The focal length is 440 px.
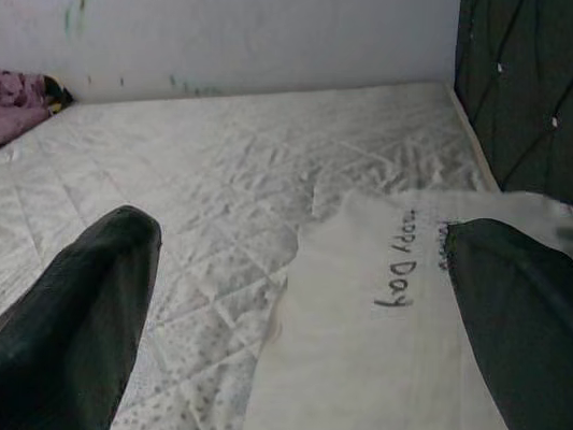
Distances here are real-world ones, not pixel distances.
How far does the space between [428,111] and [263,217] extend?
509 millimetres

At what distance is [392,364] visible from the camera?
313 millimetres

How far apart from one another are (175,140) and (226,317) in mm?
628

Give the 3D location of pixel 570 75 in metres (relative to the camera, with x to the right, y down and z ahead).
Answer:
(0.308, -0.151, 0.486)

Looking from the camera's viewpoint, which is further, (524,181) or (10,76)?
(10,76)

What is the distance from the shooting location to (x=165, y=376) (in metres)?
0.518

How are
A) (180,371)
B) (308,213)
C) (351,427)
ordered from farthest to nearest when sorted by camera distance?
1. (308,213)
2. (180,371)
3. (351,427)

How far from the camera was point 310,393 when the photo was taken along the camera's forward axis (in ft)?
1.075

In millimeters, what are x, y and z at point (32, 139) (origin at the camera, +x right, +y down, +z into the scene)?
(-739, -221, 1235)

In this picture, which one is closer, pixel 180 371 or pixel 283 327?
pixel 283 327

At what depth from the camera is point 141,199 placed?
862 millimetres

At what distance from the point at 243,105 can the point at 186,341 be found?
2.657ft

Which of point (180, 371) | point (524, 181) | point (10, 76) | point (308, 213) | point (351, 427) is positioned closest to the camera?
point (351, 427)

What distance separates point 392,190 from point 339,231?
31.4cm

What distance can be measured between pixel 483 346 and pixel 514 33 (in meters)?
0.712

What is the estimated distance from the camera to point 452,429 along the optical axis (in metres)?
0.265

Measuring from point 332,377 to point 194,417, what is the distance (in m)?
0.221

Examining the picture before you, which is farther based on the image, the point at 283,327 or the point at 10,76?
the point at 10,76

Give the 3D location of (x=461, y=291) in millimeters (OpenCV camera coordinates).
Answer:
(39, 17, 99)

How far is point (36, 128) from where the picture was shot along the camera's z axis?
4.300ft

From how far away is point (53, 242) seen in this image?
0.774m

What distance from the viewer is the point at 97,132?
120.2 centimetres

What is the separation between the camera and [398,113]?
1.031 m
